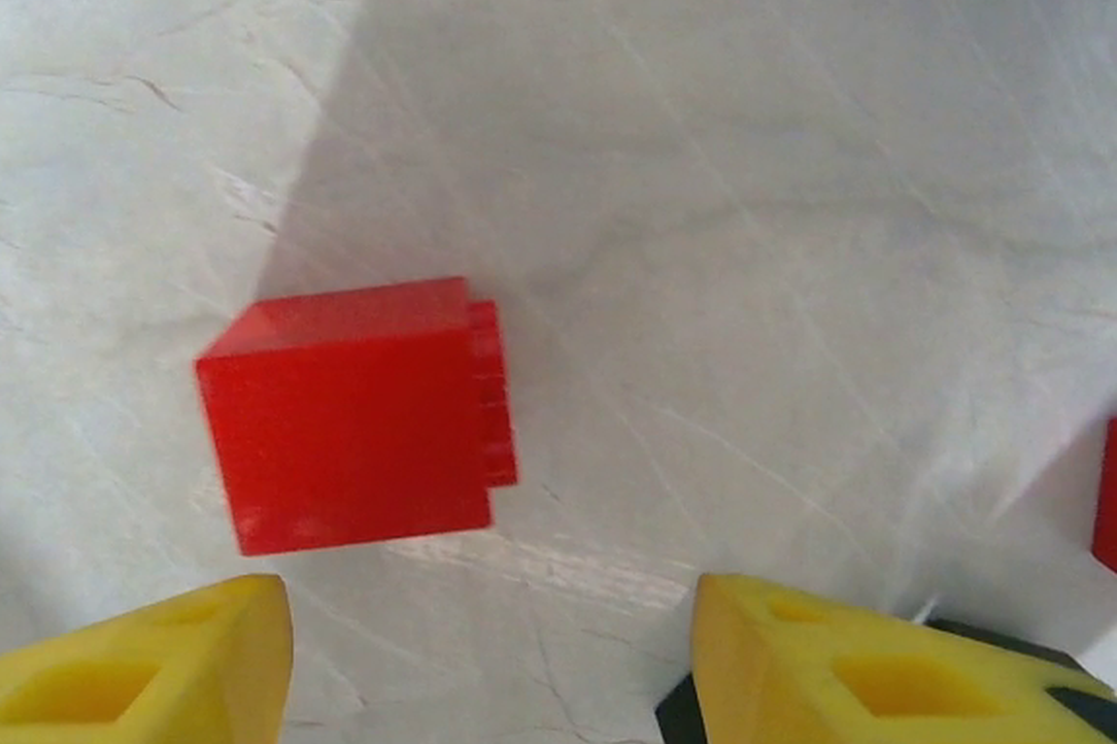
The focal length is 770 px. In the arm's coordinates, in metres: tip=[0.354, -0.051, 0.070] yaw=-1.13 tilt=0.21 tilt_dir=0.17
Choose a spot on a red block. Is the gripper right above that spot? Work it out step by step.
Red block: at (354, 403)
Going straight down, the gripper lands at: (481, 531)
Offset right in the picture ~ -0.017 m
Offset up in the picture ~ 0.020 m
Picture right, in the arm's axes = (cos(yaw), sin(yaw)) = (cos(-1.13), sin(-1.13)) = (0.427, -0.904)
Picture up, in the arm's axes = (-sin(yaw), cos(yaw)) = (0.904, 0.427)
Move = offset right * picture right + offset up * picture up = -0.017 * (0.427, -0.904) + 0.020 * (0.904, 0.427) = (0.011, 0.024) m
Target = tip + move = (0.354, -0.051) + (0.011, 0.024) = (0.365, -0.027) m
Distance to move = sqrt(0.011**2 + 0.024**2) = 0.026 m
Lined up (within 0.02 m)? 0.026 >= 0.02, so no
